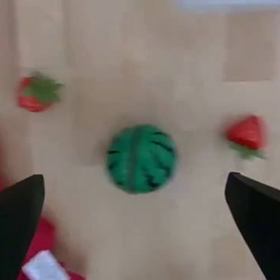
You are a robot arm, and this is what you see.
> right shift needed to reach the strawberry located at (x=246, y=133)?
Yes
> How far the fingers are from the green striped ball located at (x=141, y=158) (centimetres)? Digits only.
9
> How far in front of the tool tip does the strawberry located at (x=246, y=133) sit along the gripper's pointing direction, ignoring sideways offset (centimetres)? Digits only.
12
